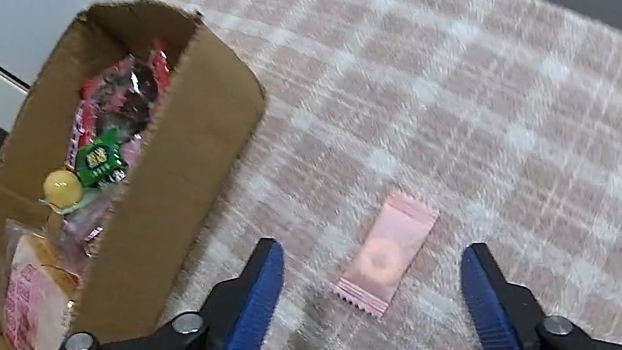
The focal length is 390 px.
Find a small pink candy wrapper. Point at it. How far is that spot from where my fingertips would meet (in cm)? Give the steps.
Where the fingertips would meet: pixel (370, 258), depth ≈ 12.9 cm
Small pink candy wrapper: pixel (387, 259), depth ≈ 14.7 cm
Ahead = object depth − fingertip depth = 14.7 − 12.9 = 1.8 cm
Right of the fingertips ≈ 0.7 cm
Down from the fingertips ≈ 0.5 cm
Distance = √(ahead² + right² + down²) = √(1.8² + 0.7² + 0.5²) = 2.0 cm
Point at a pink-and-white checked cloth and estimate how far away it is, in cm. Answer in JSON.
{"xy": [584, 105], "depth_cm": 14.9}
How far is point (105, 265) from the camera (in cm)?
12.2
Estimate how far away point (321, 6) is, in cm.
21.3
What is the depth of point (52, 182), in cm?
17.7
